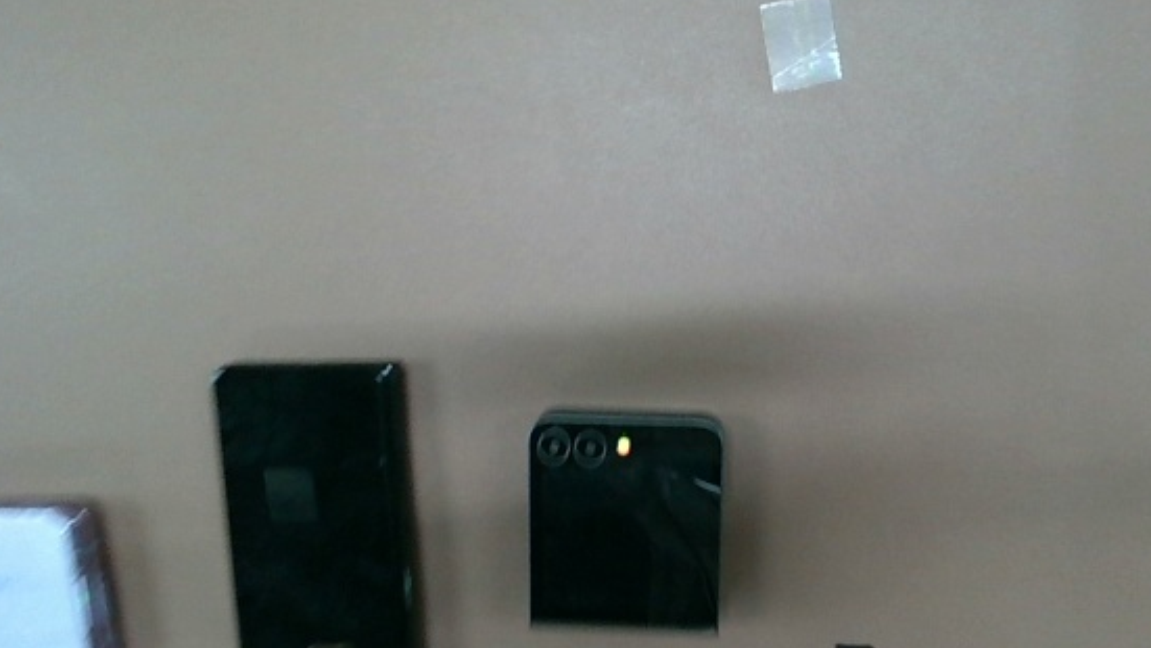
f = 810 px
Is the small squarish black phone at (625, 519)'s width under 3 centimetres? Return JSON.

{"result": false}

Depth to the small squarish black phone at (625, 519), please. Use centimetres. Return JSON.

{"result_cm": 29.3}

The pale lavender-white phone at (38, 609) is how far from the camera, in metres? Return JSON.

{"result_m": 0.319}

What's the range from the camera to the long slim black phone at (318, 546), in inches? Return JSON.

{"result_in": 12.3}

